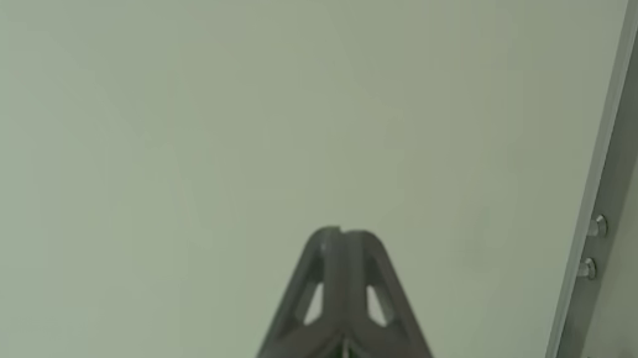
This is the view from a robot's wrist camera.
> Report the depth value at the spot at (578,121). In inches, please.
32.6 in.
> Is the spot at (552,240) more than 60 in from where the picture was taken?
No.
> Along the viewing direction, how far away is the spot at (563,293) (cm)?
98.9 cm.
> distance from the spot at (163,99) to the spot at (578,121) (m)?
0.554 m.
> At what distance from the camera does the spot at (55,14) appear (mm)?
713 mm.
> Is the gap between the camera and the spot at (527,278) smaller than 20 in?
No.
